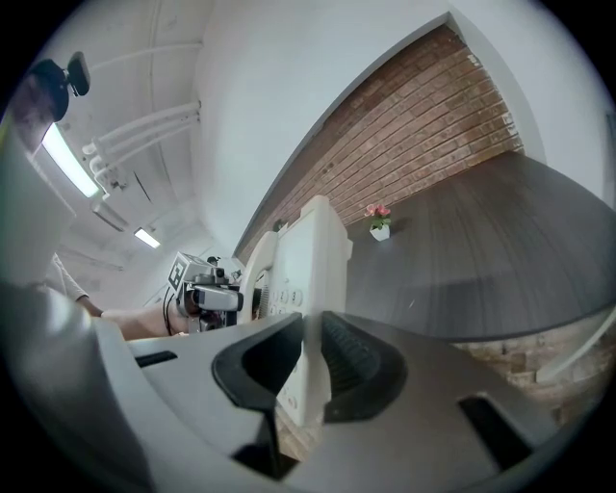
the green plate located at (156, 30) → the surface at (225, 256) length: Not in frame
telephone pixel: (311, 280)
